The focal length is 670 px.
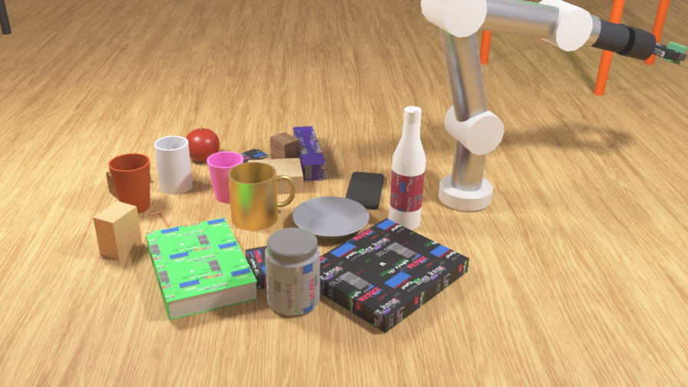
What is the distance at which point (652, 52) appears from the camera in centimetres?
132.0

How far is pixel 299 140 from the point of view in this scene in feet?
4.939

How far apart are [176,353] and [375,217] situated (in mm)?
485

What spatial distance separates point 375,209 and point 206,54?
1.066 m

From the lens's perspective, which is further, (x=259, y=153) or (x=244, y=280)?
(x=259, y=153)

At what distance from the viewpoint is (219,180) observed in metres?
1.307

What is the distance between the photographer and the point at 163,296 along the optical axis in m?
1.037

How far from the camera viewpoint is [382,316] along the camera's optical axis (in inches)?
39.43

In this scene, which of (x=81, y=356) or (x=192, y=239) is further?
(x=192, y=239)

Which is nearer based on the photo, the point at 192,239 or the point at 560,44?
the point at 192,239

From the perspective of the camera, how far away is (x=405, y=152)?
3.917ft

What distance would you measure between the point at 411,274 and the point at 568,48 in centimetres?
54.3

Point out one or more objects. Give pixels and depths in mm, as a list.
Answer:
- phone (365, 189): 1381 mm
- jar (292, 271): 994 mm
- mug (256, 198): 1219 mm
- cup (132, 180): 1250 mm

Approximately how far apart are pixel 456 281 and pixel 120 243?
22.64 inches

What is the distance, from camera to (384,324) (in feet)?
3.299

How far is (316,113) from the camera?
1745 millimetres

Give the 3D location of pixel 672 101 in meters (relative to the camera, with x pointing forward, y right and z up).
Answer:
(1.868, 0.911, 0.255)

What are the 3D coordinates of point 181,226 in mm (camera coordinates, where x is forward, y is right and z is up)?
(1192, -287, -59)
